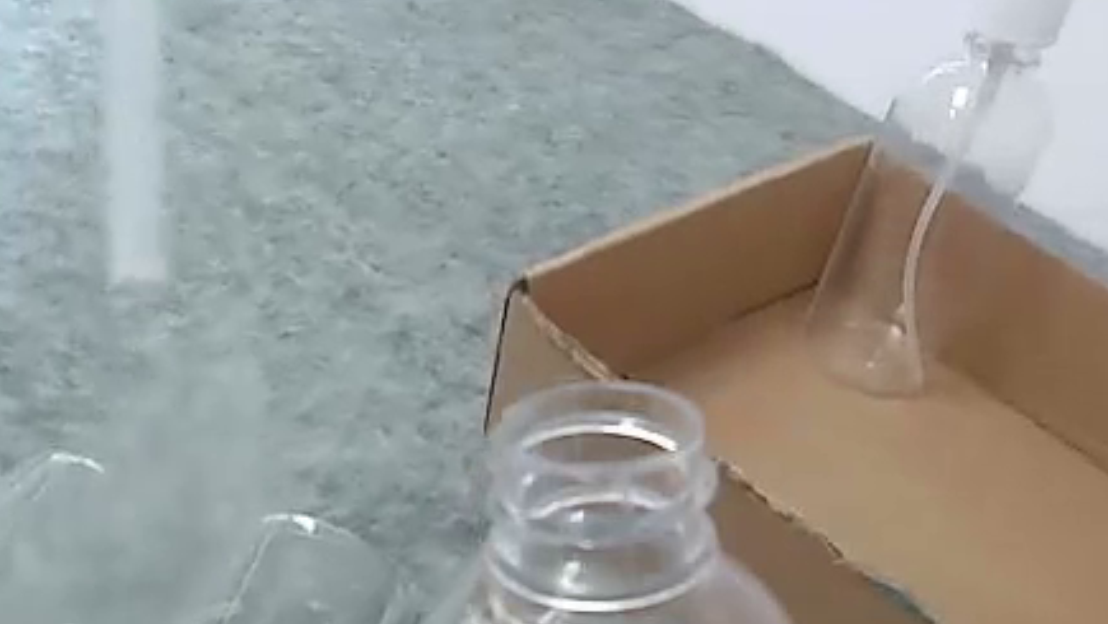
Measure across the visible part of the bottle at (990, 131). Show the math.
Real size: about 3.8 cm
Endpoints: (910, 91), (1037, 155)
Apparent size = sqrt((1037 - 910)^2 + (155 - 91)^2) = 142 px
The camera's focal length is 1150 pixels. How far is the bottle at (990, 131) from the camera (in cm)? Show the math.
Distance from the camera = focal length * real size / apparent size = 1150 * 3.8 / 142 = 30.8 cm
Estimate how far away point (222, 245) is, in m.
0.34
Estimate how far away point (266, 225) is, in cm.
35.2
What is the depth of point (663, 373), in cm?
33.7
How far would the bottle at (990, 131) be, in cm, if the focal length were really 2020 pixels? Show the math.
Distance from the camera = focal length * real size / apparent size = 2020 * 3.8 / 142 = 54.1 cm
